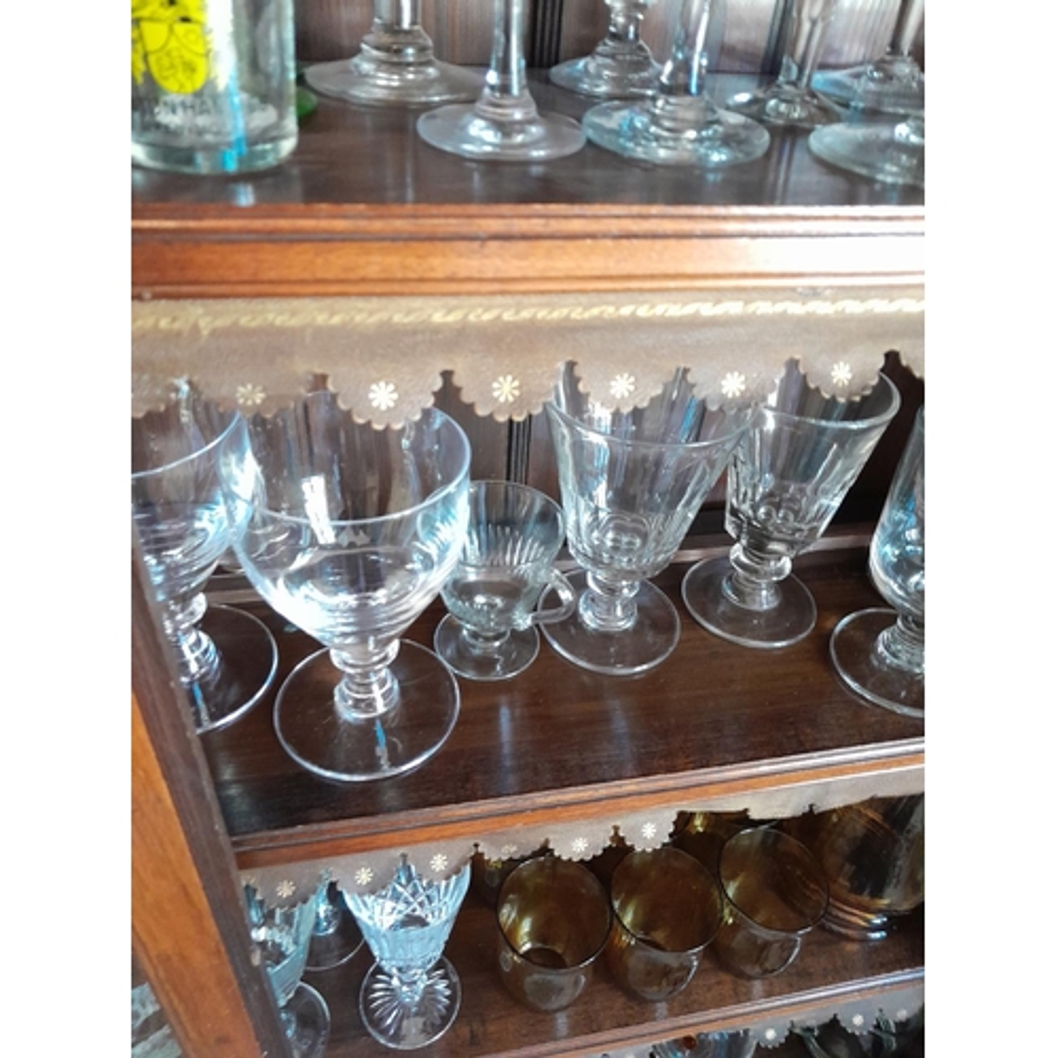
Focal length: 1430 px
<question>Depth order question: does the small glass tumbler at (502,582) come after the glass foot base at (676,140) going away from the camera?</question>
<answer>Yep</answer>
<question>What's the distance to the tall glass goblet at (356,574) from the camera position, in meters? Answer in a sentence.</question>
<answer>The tall glass goblet at (356,574) sits 0.580 meters from the camera.</answer>
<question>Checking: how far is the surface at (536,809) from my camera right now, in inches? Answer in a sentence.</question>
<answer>The surface at (536,809) has a depth from the camera of 22.7 inches.</answer>
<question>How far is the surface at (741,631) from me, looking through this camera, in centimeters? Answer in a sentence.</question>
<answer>In camera coordinates, the surface at (741,631) has a depth of 66.2 centimeters.</answer>
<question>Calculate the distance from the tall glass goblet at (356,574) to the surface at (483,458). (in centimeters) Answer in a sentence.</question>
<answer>The vector from the tall glass goblet at (356,574) to the surface at (483,458) has a length of 10.7 centimeters.</answer>
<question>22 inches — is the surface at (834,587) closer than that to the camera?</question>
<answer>Nope</answer>
